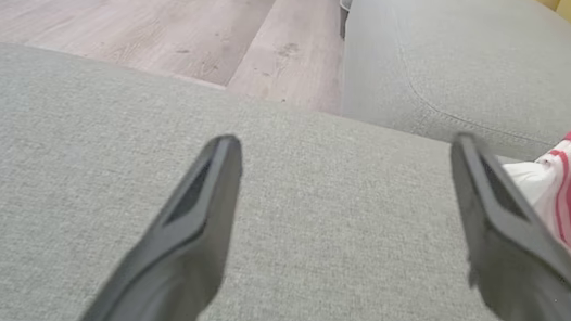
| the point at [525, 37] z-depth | 35 inches |
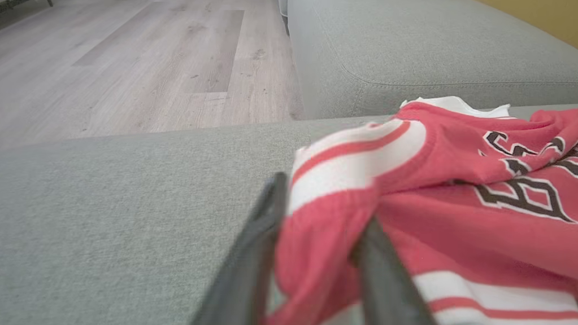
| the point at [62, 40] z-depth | 59 inches |
